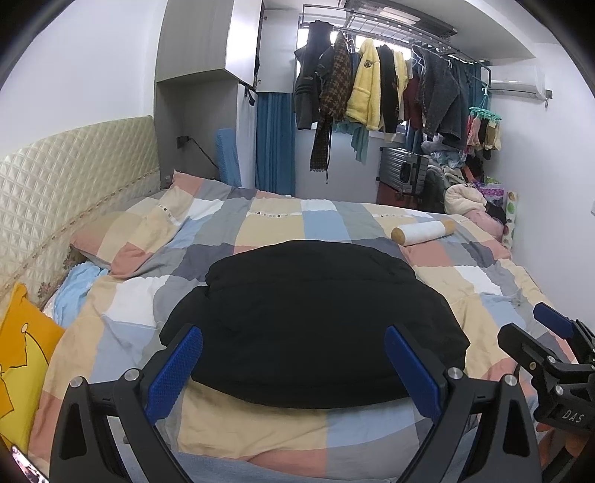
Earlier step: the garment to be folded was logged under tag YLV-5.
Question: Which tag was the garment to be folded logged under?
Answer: YLV-5

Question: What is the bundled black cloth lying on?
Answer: The checked bedding

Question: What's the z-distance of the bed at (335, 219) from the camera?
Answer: about 95.0cm

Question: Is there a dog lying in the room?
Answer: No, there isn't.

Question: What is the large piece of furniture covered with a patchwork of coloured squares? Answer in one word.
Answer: Bed

